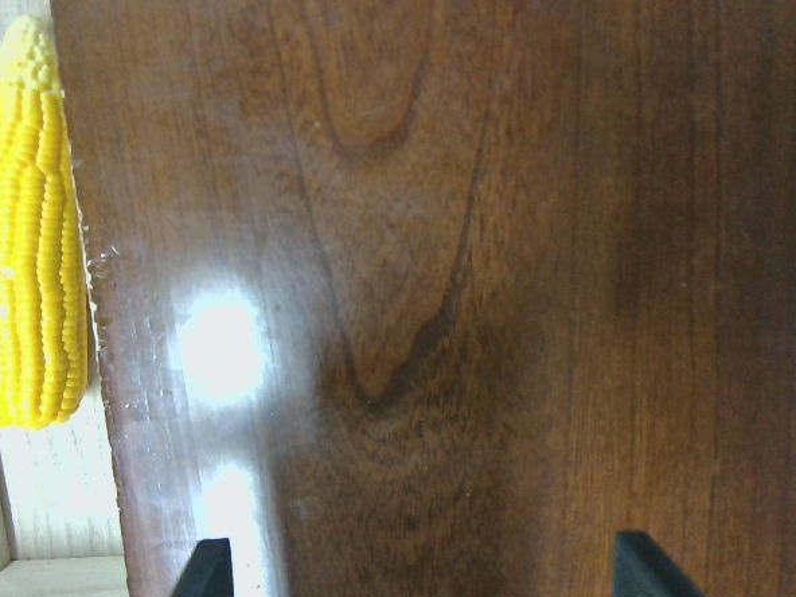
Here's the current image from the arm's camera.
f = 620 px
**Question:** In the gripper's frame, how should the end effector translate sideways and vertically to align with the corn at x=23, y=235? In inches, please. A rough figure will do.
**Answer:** The alignment correction needed for the corn at x=23, y=235 in the gripper's own frame is 6 inches to the left and 3 inches up.

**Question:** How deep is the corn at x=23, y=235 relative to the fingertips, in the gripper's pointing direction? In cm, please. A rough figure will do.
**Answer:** To be level with the corn at x=23, y=235, the gripper must still advance 11 centimeters.

